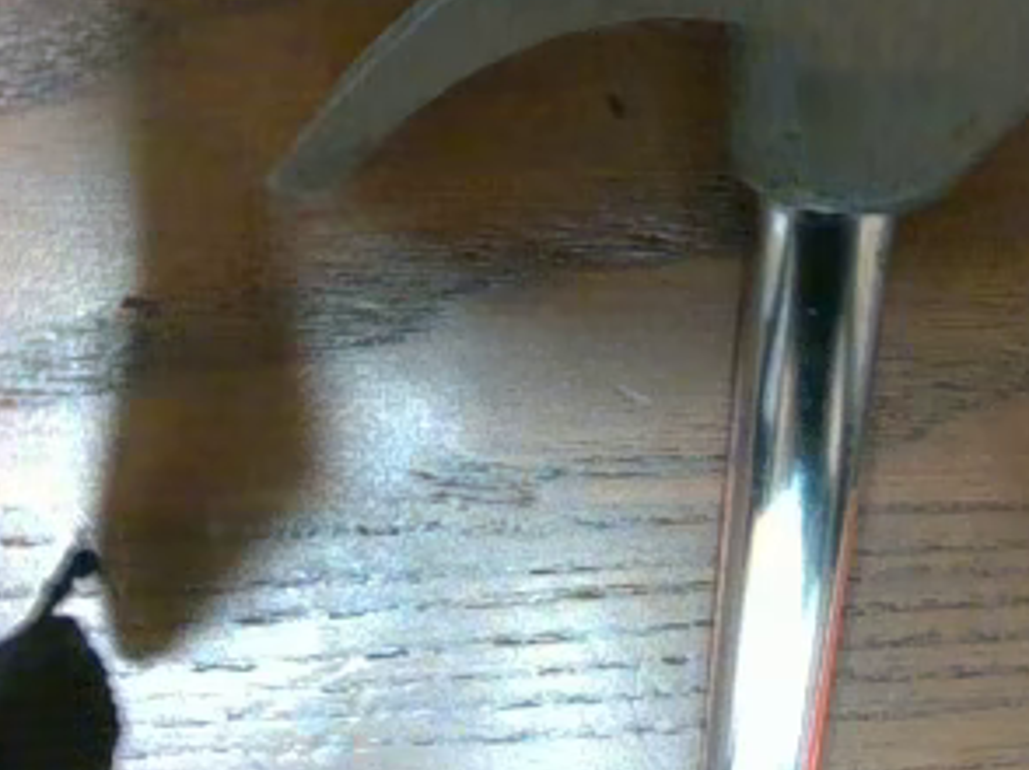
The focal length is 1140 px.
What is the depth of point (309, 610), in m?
0.100
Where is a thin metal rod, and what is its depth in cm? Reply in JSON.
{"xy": [824, 250], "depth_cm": 8.0}
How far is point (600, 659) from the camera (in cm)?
10.3
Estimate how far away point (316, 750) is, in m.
0.107
